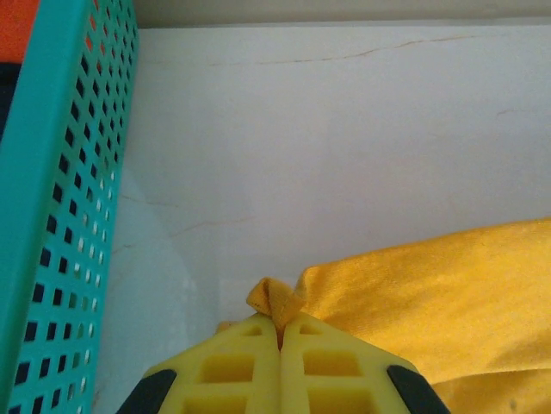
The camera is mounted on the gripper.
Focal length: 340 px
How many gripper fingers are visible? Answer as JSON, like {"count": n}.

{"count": 2}

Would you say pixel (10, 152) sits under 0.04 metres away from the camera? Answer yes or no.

no

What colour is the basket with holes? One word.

Teal

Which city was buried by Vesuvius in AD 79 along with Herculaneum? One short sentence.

Pompeii was buried along with Herculaneum.

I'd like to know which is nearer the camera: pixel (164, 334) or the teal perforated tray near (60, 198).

teal perforated tray near (60, 198)

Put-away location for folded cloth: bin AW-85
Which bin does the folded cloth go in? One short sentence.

The folded cloth goes in bin AW-85.

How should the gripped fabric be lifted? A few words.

Slowly, keeping a firm grip

